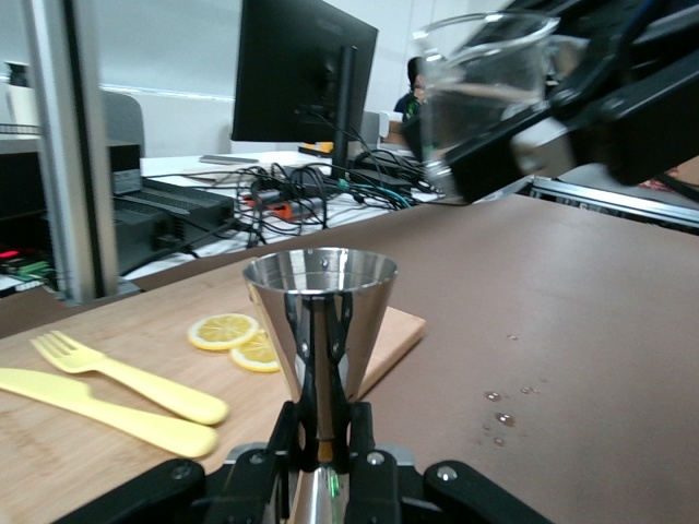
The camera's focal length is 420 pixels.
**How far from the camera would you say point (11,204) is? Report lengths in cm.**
Depth: 45.4 centimetres.

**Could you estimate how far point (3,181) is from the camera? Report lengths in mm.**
I'd say 444 millimetres.

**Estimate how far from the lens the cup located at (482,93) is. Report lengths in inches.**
I'd say 7.2 inches.

